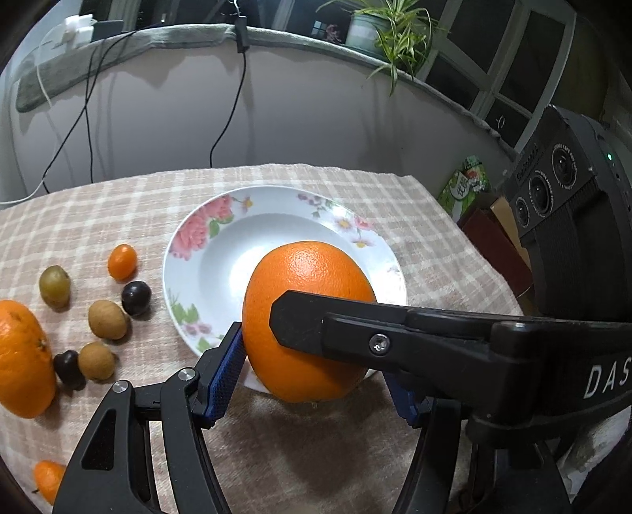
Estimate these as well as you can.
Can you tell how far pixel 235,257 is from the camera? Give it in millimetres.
187mm

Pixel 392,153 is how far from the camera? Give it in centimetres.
54.7cm

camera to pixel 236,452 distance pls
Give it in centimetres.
10.3cm

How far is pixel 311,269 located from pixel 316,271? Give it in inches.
0.1in

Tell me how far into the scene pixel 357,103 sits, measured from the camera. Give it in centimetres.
41.1cm

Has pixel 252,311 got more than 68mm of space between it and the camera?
Yes

